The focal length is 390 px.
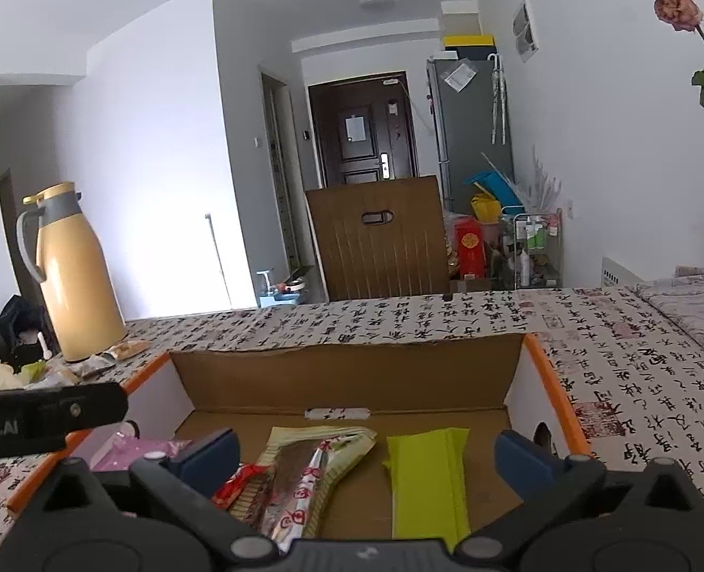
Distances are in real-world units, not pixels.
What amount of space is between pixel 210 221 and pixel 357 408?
269.1cm

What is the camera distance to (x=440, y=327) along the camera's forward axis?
1.575 feet

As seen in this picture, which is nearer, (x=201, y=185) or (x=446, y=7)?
(x=201, y=185)

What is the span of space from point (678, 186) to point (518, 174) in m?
1.901

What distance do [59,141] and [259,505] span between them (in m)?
3.971

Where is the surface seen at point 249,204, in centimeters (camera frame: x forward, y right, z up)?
(289.4, -77.6, 63.3)

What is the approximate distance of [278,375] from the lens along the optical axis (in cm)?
33.1

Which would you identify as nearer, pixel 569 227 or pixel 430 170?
pixel 569 227

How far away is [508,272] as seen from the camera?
6.301ft

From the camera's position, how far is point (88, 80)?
98.99 inches

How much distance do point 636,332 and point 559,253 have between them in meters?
1.601

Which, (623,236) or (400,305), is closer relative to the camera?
(400,305)

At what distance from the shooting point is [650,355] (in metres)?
0.330

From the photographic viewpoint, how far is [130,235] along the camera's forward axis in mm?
2882

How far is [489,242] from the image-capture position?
1.969 meters

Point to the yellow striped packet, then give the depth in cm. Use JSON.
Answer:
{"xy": [315, 466], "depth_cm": 22.8}

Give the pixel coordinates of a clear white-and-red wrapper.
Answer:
(299, 503)

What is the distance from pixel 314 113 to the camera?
4475 mm

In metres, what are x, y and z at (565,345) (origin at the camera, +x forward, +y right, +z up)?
(0.384, 0.235, -0.060)

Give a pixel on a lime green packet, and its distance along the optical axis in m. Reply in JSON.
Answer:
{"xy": [428, 482], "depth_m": 0.183}
